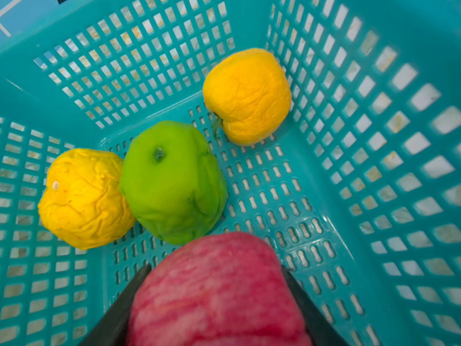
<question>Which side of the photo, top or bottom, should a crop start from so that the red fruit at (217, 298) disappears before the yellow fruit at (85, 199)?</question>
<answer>Bottom</answer>
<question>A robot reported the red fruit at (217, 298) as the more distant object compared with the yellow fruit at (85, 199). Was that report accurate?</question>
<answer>No</answer>
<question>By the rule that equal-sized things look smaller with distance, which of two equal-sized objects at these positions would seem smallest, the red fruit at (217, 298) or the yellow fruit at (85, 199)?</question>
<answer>The yellow fruit</answer>
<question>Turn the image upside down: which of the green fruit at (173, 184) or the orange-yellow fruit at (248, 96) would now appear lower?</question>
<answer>The orange-yellow fruit</answer>
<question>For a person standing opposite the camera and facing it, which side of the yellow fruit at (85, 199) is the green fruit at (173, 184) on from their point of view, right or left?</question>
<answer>Left</answer>
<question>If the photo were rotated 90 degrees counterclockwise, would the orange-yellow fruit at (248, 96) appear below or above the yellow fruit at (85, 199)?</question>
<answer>Above</answer>
